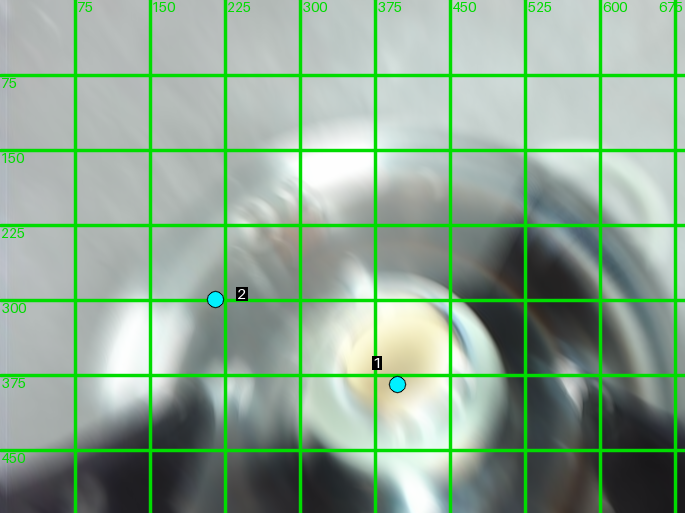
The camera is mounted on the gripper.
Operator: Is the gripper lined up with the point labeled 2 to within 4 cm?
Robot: no
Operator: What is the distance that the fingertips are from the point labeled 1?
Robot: I'd put it at 4.1 cm.
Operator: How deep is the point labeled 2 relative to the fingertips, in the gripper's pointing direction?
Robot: Around 12.3 cm to go.
